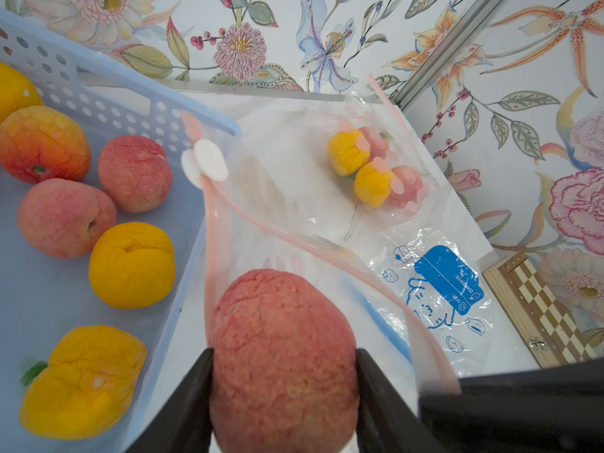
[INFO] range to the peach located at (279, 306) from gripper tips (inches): 1.2
